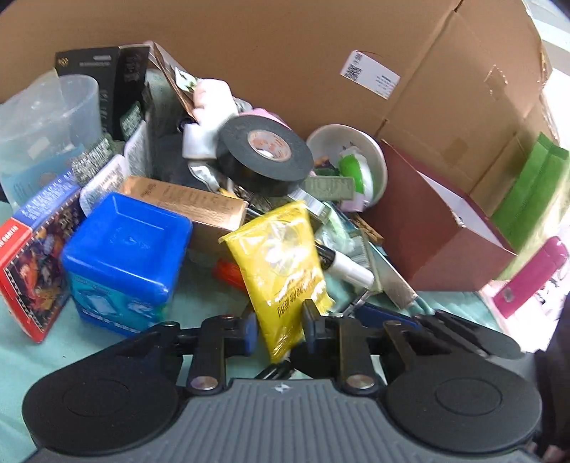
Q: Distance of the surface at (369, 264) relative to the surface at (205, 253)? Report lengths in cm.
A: 14.3 centimetres.
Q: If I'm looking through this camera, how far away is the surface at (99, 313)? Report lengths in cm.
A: 10.5 centimetres.
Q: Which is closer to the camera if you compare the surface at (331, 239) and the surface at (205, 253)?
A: The surface at (205, 253).
